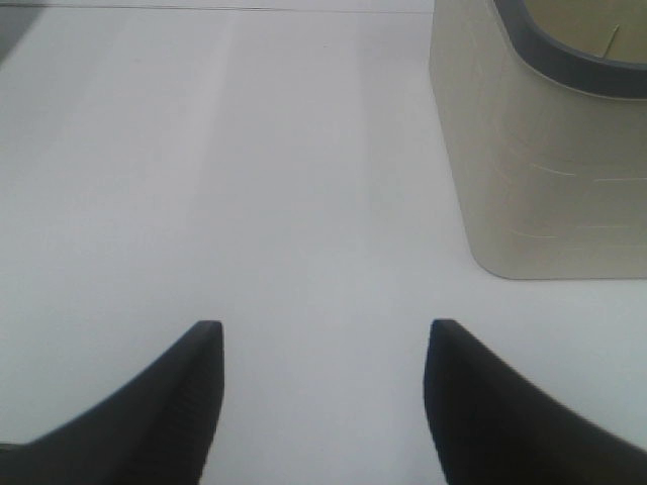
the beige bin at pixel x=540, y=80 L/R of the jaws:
right
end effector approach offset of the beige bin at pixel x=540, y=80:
18 cm
